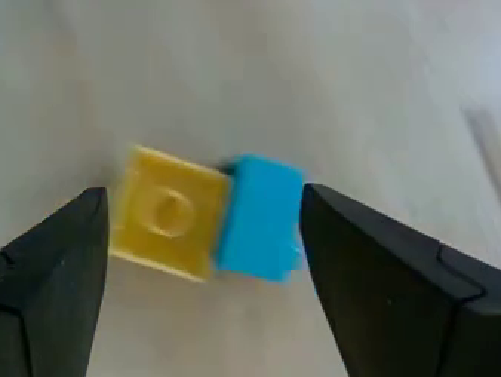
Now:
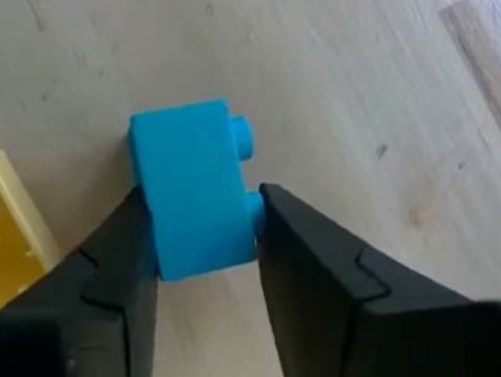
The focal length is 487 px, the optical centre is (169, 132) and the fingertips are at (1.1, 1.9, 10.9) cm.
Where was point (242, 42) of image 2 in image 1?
[319, 111]
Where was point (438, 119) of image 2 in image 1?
[458, 198]
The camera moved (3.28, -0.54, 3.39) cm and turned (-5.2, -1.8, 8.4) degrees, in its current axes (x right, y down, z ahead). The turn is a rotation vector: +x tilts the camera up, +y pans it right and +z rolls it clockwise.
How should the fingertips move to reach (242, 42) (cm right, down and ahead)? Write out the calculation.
In image 1: (319, 111)
Lens distortion: small
Without the rotation = (319, 111) rotated by (5.2, 1.8, -8.4) degrees = (329, 43)
Parallax in x = 329 - 242 = 87 px
Pixels from centre = 329 - 169 = 160 px
Depth = (focal length · move right - pixels from centre · move ahead) / parallax = (487 · 3.28 - 160 · 3.39) / 87 = (1597.36 - 542.4) / 87 = 1054.96 / 87 = 12.1 cm
Right of the camera = (x - centre x) · depth / focal length = (242 - 169) · 12.1 / 487 = 1.8 cm
Down from the camera = (y - centre y) · depth / focal length = (42 - 132) · 12.1 / 487 = -2.2 cm
Offset = (right, down, depth) - fingertips = (1.8, -2.2, 12.1) - (1.1, 1.9, 10.9) = (0.7, -4.1, 1.2) cm
Between the fingers? no
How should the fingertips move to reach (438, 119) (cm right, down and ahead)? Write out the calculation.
In image 1: (458, 198)
Lens distortion: too large to triangulate
Depth ≈ 13.2 cm
Right of the camera = (x - centre x) · depth / focal length = (438 - 169) · 13.2 / 487 = 7.3 cm
Down from the camera = (y - centre y) · depth / focal length = (119 - 132) · 13.2 / 487 = -0.4 cm
Offset = (right, down, depth) - fingertips = (7.3, -0.4, 13.2) - (1.1, 1.9, 10.9) = (6.2, -2.3, 2.3) cm
Between the fingers? no
